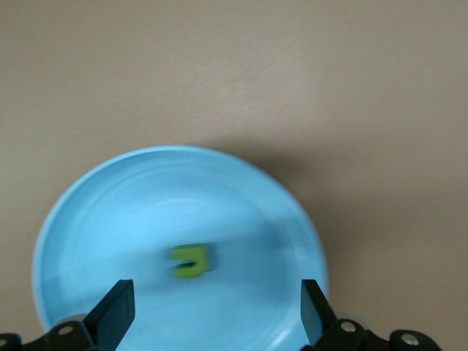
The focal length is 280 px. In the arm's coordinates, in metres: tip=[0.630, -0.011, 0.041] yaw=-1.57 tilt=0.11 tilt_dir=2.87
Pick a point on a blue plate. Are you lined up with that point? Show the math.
Blue plate: at (110, 220)
Going straight down, the gripper lands at: (223, 253)
Offset right in the picture ≈ -0.079 m
Offset up in the picture ≈ 0.026 m
Picture right, in the arm's axes = (cos(yaw), sin(yaw)) = (cos(-1.57), sin(-1.57)) = (0.001, -1.000)
Picture up, in the arm's axes = (-sin(yaw), cos(yaw)) = (1.000, 0.001)
Move = offset right × picture right + offset up × picture up = -0.079 × (0.001, -1.000) + 0.026 × (1.000, 0.001) = (0.026, 0.079) m
Target = tip + move = (0.630, -0.011) + (0.026, 0.079) = (0.656, 0.068) m
Length of the move = √(0.026² + 0.079²) = 0.083 m
Lined up (within 0.02 m)? 0.083 ≥ 0.02, so no
